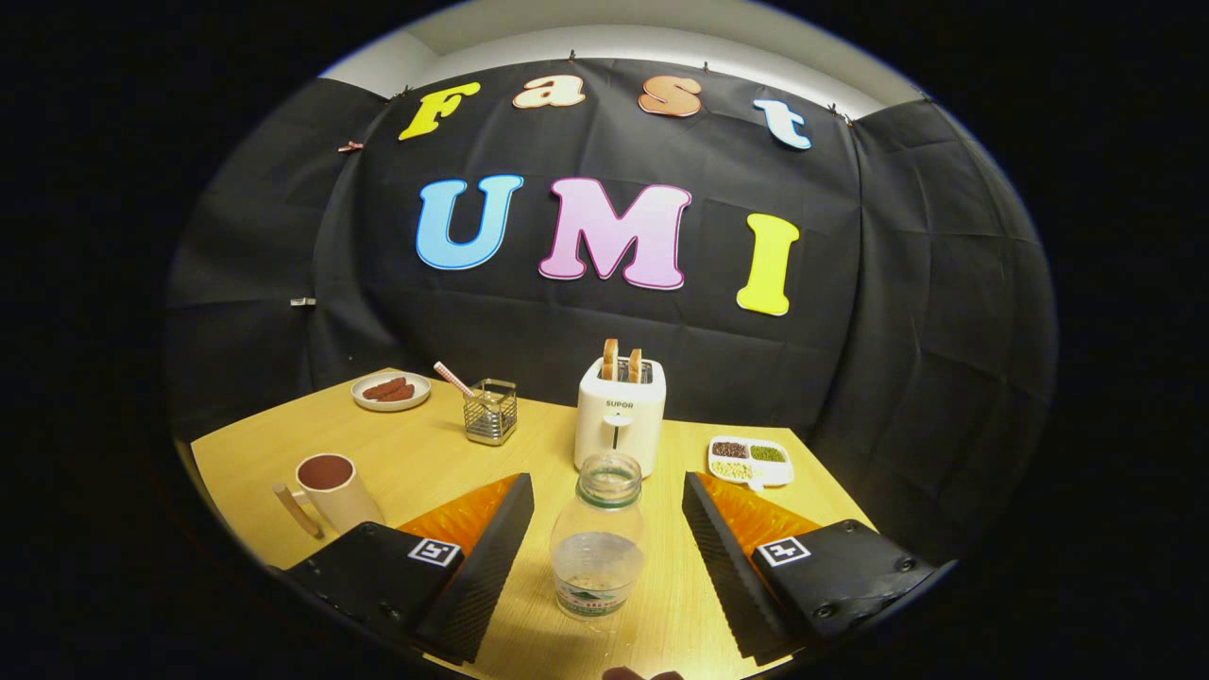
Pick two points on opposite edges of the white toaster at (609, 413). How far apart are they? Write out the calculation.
True size ~ 11.5 cm
Edge pixels: (577, 409), (661, 420)
Size in pixels = sqrt((661 - 577)**2 + (420 - 409)**2) = 85 px
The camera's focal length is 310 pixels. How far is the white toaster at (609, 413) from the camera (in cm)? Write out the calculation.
Depth = focal length * true size / size in pixels = 310 * 11.5 / 85 = 41.9 cm
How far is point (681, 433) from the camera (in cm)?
60.1
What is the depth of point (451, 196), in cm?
68.3
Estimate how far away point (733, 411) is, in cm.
77.6
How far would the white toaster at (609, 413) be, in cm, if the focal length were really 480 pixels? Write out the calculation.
Depth = focal length * true size / size in pixels = 480 * 11.5 / 85 = 64.9 cm
